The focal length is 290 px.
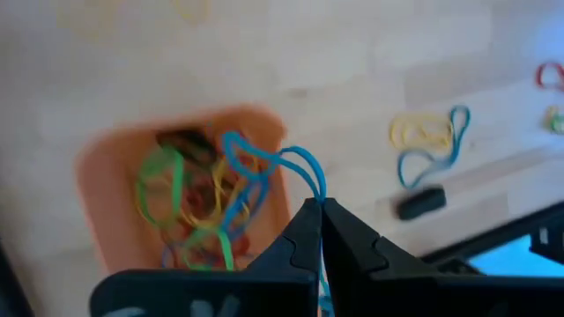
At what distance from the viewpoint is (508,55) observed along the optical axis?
1.145ft

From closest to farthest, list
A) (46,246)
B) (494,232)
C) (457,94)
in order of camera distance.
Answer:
(46,246) < (457,94) < (494,232)

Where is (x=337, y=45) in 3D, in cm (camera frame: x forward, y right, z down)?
(29.1, 5.4, -11.9)

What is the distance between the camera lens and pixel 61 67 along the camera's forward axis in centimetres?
23.3

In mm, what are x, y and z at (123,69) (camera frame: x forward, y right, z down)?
(245, -139, -80)

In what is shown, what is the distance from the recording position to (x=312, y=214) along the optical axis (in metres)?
0.089

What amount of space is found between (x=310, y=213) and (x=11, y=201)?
0.283 meters

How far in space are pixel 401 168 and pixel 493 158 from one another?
14.1 cm

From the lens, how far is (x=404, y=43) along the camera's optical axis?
311mm

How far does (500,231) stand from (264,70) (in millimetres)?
387

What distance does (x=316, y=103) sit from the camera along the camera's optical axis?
295mm

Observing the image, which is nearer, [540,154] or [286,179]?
[286,179]

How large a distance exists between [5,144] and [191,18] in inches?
7.33

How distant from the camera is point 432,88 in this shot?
0.328 metres

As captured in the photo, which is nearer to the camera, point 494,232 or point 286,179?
point 286,179

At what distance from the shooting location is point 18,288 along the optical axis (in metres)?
0.248

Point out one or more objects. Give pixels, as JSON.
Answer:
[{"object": "blue rubber band", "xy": [264, 163]}]

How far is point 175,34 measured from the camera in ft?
0.825
